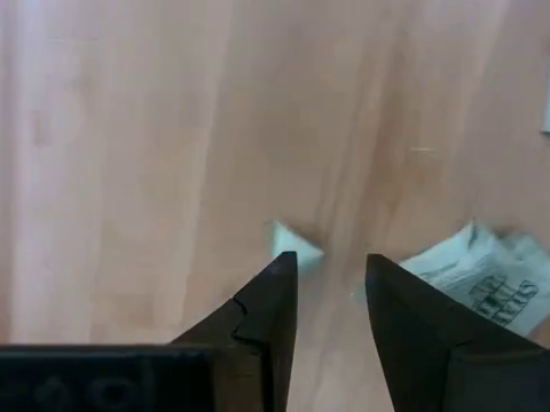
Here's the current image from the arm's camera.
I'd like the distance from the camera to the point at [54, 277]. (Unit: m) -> 0.175 metres
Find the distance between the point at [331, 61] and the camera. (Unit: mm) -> 126 millimetres
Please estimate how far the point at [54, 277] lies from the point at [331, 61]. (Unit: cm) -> 15.3 centimetres
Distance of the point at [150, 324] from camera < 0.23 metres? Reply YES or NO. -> YES
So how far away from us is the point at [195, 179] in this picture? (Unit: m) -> 0.147 metres
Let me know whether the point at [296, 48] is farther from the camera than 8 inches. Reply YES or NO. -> NO
